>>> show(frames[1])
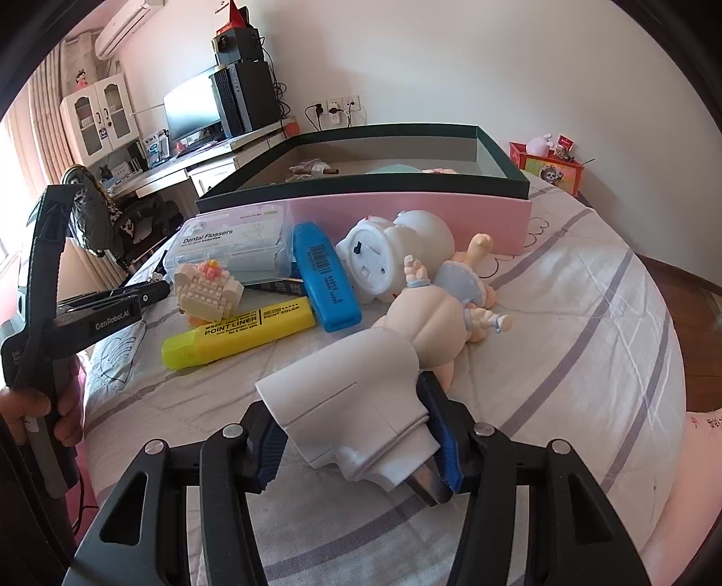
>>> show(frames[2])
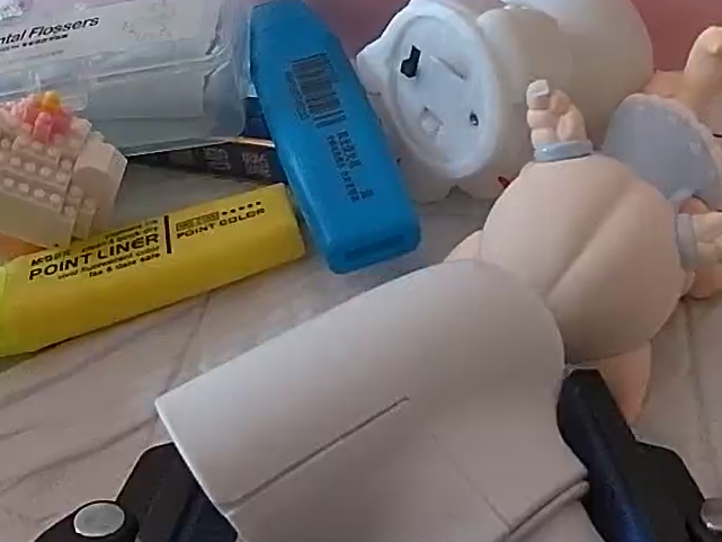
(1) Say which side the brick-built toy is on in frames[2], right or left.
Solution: Left
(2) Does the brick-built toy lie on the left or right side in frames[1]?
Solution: Left
